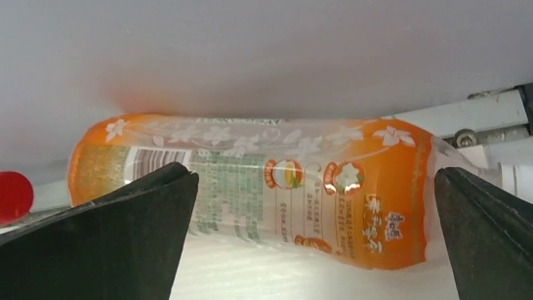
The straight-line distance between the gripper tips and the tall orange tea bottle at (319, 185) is 1.6 centimetres.
